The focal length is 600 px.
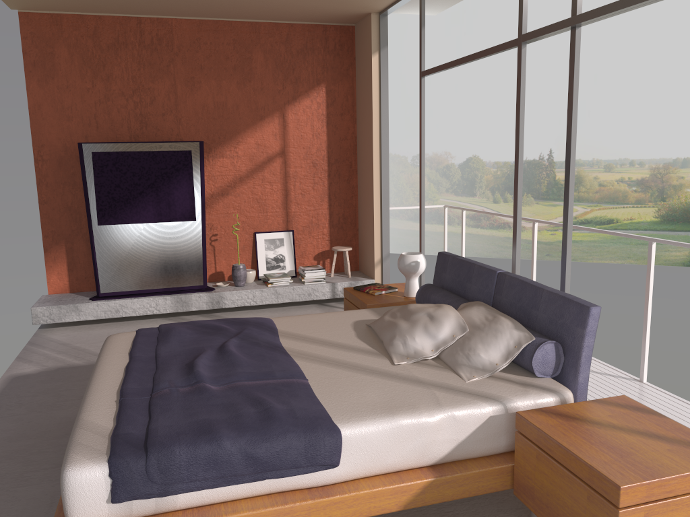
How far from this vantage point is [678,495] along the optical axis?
6.79 ft

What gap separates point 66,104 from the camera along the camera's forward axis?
20.2ft

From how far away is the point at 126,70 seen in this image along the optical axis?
6.26 metres

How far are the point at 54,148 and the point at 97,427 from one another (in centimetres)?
457

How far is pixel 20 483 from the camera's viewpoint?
10.3ft

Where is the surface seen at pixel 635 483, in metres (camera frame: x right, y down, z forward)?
(0.97, 0.75, 2.00)

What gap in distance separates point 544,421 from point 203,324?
7.49ft

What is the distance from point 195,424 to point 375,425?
2.43 feet

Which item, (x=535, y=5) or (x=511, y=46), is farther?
(x=535, y=5)

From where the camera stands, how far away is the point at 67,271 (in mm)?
6408

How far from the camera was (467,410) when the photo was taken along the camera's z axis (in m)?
2.62

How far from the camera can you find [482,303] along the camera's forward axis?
352 cm

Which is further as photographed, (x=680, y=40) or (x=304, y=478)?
(x=680, y=40)

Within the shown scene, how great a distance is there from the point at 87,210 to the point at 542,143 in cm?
1890

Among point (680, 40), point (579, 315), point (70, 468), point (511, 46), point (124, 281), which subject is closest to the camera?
point (70, 468)

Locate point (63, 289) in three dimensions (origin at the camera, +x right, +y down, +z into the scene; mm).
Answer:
(-3031, 337, 6422)

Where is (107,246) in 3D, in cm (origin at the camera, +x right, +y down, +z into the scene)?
(-240, -13, 605)

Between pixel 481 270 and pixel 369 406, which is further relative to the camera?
pixel 481 270

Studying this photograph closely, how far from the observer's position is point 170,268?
624 centimetres

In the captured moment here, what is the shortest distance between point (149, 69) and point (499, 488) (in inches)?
216

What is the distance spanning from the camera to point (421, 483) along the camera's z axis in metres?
2.53

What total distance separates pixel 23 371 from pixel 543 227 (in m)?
20.1

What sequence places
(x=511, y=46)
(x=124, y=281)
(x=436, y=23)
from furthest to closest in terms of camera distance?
(x=436, y=23) → (x=124, y=281) → (x=511, y=46)
